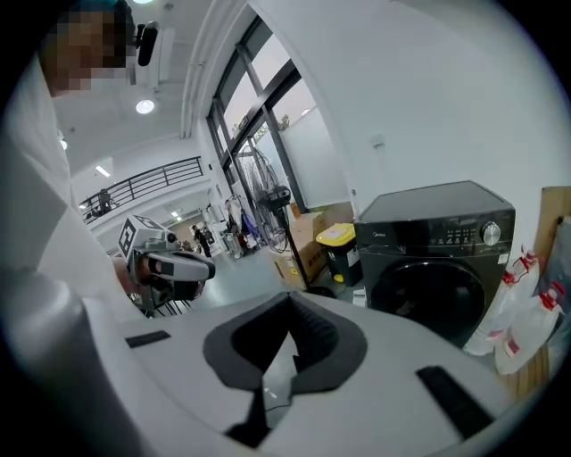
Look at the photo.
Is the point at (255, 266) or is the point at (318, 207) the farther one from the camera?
point at (255, 266)
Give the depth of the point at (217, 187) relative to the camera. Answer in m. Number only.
3.95
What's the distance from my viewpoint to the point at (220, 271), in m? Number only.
2.87
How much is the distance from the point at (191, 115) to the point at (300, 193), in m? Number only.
4.38
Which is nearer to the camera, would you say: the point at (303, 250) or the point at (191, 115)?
point at (303, 250)
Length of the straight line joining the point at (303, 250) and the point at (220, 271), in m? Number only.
2.40
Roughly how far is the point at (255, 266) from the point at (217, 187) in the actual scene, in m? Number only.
2.98
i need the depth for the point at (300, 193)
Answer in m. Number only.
2.09
